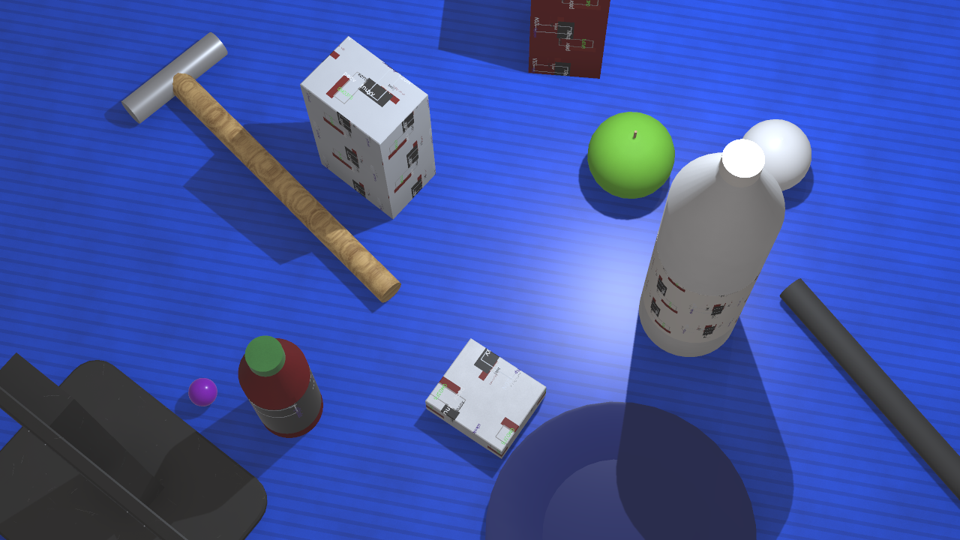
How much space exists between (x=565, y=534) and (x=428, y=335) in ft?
0.71

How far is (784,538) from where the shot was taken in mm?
1169

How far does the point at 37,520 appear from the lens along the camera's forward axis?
1.17m

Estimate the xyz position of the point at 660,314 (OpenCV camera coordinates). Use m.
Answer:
(0.154, 0.038, 1.171)

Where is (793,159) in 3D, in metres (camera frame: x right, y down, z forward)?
(0.282, -0.100, 1.235)

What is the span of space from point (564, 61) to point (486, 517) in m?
0.44

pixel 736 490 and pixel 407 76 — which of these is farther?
pixel 407 76

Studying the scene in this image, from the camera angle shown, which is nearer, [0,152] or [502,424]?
[502,424]

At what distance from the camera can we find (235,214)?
4.228ft

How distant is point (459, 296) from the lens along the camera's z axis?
1.25 meters

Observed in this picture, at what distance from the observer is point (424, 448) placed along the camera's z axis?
3.945 ft

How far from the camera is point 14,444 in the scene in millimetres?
1199

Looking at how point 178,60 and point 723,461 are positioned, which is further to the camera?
point 178,60

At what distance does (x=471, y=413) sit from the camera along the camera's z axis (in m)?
1.19

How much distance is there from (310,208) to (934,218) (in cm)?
58.0

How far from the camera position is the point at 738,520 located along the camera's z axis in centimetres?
116.1

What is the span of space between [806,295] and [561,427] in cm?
25.0
